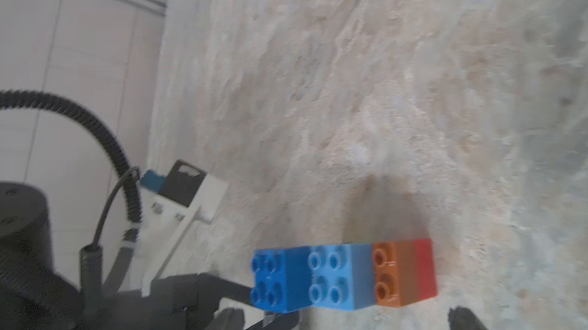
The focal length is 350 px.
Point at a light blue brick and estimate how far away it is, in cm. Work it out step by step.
Pixel: (343, 275)
Opposite edges: (311, 278), (374, 276)
Span in pixels = sqrt((374 - 311)^2 + (278 - 276)^2) = 63 px
True span: about 3.7 cm
Depth = focal length * true span / span in pixels = 350 * 3.7 / 63 = 20.6 cm
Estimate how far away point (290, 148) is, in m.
0.347
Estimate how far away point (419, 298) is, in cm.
19.7
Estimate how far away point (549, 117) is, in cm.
18.3
